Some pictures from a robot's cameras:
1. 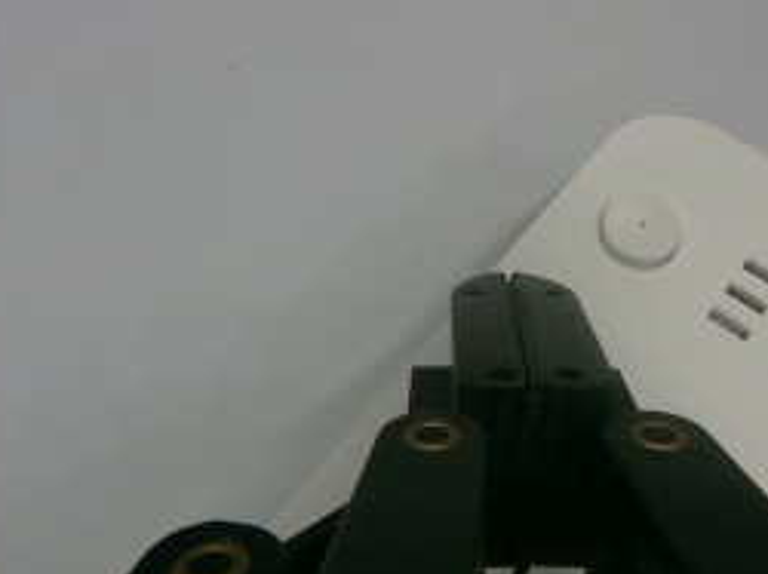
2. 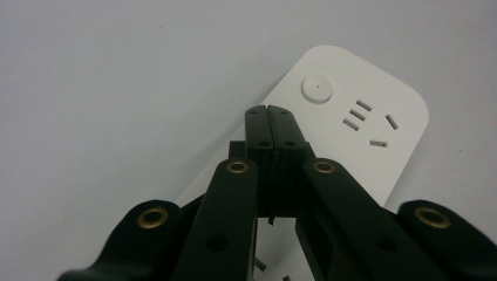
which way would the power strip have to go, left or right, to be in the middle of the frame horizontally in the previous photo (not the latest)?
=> left
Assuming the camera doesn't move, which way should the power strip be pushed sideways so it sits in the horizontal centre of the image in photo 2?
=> left
